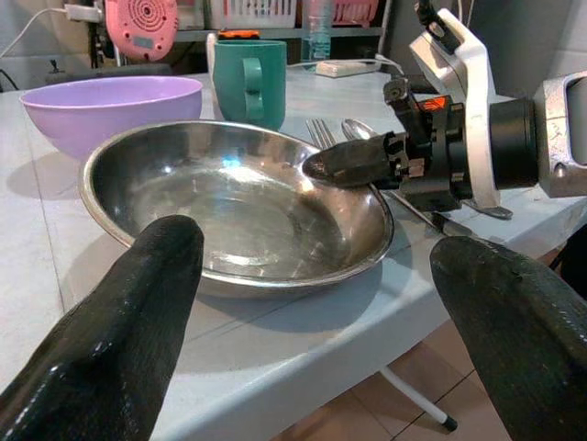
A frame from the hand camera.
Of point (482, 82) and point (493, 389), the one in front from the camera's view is point (493, 389).
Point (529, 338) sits 0.064 meters from the camera.
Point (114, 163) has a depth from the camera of 0.200 meters.
